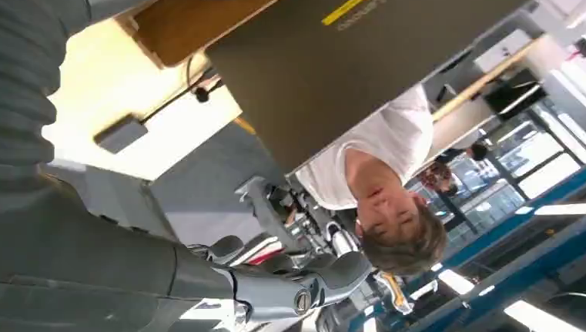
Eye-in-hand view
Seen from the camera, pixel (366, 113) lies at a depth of thirty-four centimetres.
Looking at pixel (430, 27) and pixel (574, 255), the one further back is pixel (574, 255).
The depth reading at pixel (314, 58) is thirty-nine centimetres.
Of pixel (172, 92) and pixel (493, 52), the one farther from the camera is pixel (493, 52).
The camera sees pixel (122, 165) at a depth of fifty-eight centimetres.
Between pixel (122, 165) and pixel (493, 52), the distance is two hundred sixty-three centimetres.
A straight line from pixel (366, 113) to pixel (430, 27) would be twelve centimetres long.
